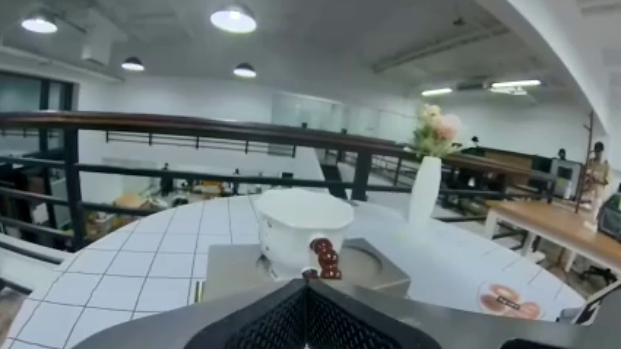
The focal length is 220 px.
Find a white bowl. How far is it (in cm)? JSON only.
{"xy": [292, 216], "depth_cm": 20.0}
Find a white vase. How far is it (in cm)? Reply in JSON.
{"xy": [427, 186], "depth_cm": 58.7}
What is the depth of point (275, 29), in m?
3.959
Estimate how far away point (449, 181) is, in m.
3.053
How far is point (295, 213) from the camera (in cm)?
20.6
